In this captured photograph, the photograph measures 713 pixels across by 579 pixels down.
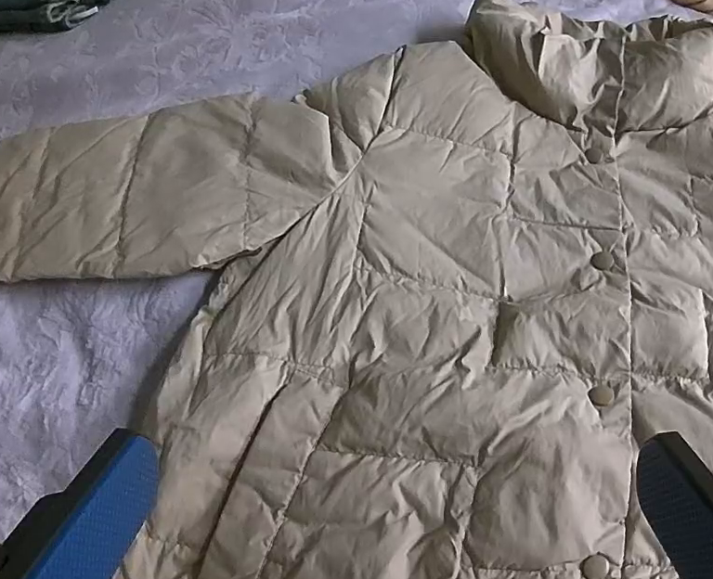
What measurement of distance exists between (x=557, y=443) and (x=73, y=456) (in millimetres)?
320

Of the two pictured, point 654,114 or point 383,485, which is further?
point 654,114

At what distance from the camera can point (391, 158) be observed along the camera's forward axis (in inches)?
16.66

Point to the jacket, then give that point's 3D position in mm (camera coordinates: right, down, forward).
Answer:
(481, 378), at (73, 52, 329)

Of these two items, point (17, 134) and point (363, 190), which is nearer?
point (363, 190)

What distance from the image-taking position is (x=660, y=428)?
29.9 centimetres

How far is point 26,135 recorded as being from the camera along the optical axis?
467 millimetres

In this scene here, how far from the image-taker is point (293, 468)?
0.32 m

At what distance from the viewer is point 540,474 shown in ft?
0.94

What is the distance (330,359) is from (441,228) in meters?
0.12

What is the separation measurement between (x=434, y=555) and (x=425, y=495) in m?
0.03

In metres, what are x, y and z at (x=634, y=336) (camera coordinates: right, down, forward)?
(0.176, 0.031, 0.335)

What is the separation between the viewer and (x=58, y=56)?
1.857 ft

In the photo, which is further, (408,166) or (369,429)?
(408,166)

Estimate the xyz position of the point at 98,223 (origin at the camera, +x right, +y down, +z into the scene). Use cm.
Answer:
(-19.9, -4.9, 41.0)

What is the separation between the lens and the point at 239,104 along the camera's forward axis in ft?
1.51

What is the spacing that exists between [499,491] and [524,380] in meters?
0.07

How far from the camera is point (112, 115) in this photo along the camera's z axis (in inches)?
19.84
